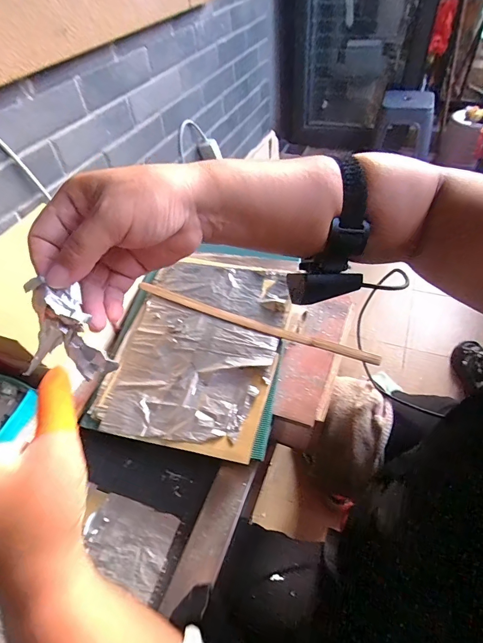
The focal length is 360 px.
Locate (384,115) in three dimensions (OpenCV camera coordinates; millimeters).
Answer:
(757, -1087, 1869)

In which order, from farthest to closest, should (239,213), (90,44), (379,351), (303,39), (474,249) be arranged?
(303,39) > (379,351) > (90,44) > (474,249) > (239,213)

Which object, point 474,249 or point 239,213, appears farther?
point 474,249

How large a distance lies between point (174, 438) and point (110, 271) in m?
0.222

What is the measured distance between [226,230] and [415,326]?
1098mm

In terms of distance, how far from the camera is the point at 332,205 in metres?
0.281

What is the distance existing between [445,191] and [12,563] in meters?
0.386

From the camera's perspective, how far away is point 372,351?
1.197 meters

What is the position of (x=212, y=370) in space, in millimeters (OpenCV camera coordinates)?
(-36, 62, 454)

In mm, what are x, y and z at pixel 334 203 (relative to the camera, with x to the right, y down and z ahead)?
(74, -93, 281)

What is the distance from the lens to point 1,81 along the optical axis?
51.8 cm

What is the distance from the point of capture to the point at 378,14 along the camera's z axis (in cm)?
206.4

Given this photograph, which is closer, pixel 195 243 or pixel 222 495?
pixel 195 243

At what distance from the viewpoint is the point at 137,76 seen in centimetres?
79.9

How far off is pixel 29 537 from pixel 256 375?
28.7 cm

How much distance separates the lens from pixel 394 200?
300mm

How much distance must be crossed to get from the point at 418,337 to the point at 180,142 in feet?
3.176

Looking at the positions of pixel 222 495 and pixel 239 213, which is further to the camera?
pixel 222 495

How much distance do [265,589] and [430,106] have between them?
2.382 metres

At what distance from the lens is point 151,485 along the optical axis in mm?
432

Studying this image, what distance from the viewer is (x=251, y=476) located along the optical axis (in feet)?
1.341

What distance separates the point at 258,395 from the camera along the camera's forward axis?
0.427 metres

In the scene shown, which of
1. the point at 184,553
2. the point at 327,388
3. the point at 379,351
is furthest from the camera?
the point at 379,351
